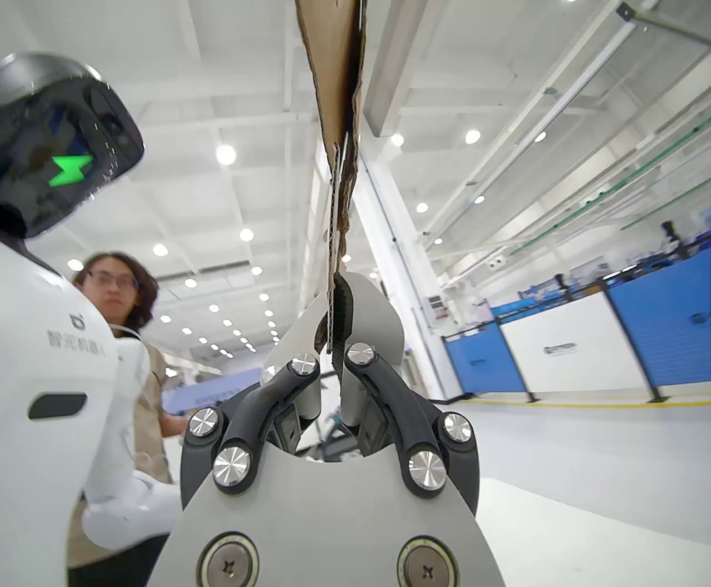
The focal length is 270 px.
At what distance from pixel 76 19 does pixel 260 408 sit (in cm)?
349.3

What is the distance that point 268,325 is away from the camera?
6.485m

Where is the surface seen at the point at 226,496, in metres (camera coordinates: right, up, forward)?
(-0.023, -0.044, 0.054)

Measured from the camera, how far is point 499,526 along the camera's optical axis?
0.481 metres

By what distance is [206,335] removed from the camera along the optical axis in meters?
6.073

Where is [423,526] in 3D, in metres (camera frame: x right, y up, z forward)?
(0.017, -0.047, 0.049)

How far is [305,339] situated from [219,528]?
0.060m

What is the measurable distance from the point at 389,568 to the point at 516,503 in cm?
74.5

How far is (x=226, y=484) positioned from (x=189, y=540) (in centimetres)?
1.1

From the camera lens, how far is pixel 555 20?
8.261ft

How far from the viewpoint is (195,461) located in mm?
65

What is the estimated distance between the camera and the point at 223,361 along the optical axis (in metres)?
6.136

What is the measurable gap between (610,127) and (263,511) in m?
5.675

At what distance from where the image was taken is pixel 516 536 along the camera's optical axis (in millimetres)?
438

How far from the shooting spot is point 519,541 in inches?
16.63

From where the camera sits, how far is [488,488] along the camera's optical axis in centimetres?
61.8

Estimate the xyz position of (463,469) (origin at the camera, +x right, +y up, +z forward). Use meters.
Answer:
(0.030, -0.044, 0.061)
